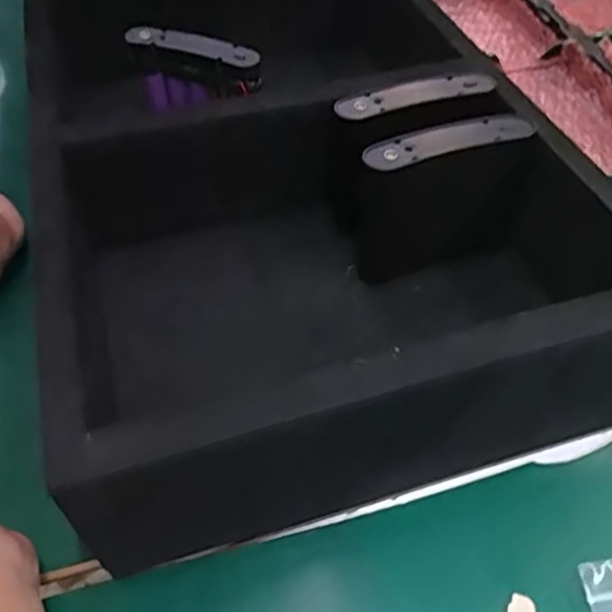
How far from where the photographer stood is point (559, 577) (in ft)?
1.151

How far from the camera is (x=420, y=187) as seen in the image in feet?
1.576

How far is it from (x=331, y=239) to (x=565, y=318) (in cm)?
22.0

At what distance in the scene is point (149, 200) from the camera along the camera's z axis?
19.37 inches

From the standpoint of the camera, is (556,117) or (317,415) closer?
(317,415)

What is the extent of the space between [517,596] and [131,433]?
22.6 cm

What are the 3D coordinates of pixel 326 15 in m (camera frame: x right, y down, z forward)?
(0.021, -0.288, 0.655)

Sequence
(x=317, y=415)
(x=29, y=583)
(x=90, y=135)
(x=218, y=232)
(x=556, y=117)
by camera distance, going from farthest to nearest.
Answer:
(x=556, y=117) → (x=218, y=232) → (x=90, y=135) → (x=29, y=583) → (x=317, y=415)

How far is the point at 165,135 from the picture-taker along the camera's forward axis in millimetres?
469

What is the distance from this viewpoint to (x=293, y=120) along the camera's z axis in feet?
1.542

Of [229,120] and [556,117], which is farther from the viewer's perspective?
[556,117]

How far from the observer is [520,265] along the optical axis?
488mm

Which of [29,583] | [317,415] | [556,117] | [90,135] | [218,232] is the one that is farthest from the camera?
[556,117]

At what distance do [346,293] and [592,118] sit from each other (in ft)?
1.179

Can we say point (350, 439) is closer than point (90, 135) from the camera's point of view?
Yes

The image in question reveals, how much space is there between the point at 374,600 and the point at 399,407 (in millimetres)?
120

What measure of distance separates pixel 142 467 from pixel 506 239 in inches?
12.76

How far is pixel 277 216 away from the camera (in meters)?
0.517

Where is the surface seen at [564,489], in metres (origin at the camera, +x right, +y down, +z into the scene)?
(0.159, 0.112, 0.385)

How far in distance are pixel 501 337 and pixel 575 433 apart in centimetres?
12.7

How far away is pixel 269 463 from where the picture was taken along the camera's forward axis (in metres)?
0.320

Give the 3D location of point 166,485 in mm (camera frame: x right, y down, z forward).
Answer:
(-66, 85, 307)

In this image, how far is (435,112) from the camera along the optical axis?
0.456m
